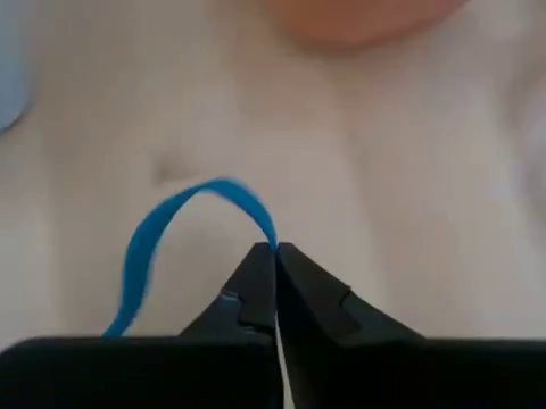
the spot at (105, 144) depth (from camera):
16 cm
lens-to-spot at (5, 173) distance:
15 cm
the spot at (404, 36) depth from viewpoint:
21 cm
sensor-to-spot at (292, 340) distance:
9 cm
